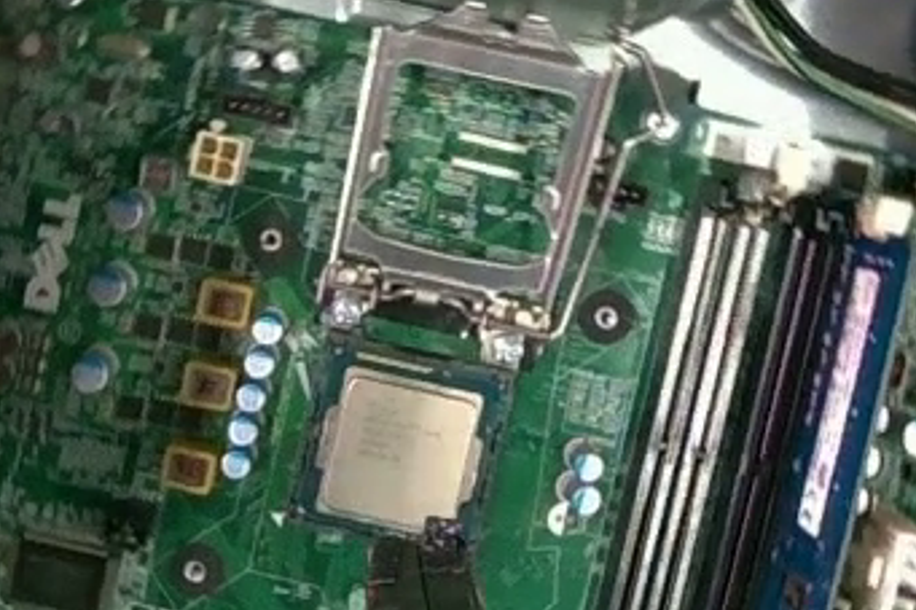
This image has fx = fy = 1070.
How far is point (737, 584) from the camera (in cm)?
22.7
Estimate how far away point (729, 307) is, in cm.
23.0
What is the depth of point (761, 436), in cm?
22.6
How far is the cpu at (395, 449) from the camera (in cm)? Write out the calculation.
True size ≈ 3.3 cm
Edge pixels: (326, 432), (478, 470)
Apparent size = sqrt((478 - 326)^2 + (470 - 432)^2) = 157 px
Depth = focal length * true size / apparent size = 1070 * 3.3 / 157 = 22.5 cm
